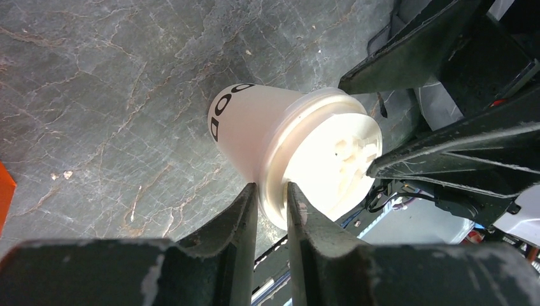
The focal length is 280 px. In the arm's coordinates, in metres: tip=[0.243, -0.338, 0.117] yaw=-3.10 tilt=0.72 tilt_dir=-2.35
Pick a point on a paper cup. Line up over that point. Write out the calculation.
Paper cup: at (293, 136)
Spot straight below the gripper: (253, 174)
Offset right in the picture ~ 0.008 m
Offset up in the picture ~ 0.030 m
Picture right, in the arm's axes = (cos(yaw), sin(yaw)) = (cos(-3.10), sin(-3.10)) = (-0.999, -0.042)
Picture up, in the arm's axes = (-sin(yaw), cos(yaw)) = (0.042, -0.999)
Move = offset right * picture right + offset up * picture up = 0.008 * (-0.999, -0.042) + 0.030 * (0.042, -0.999) = (-0.007, -0.030) m
Goal = tip + move = (0.243, -0.338) + (-0.007, -0.030) = (0.236, -0.368) m
Distance to move = sqrt((-0.007)**2 + (-0.030)**2) = 0.031 m
Lined up before the move (within 0.02 m)? 0.031 >= 0.02, so no
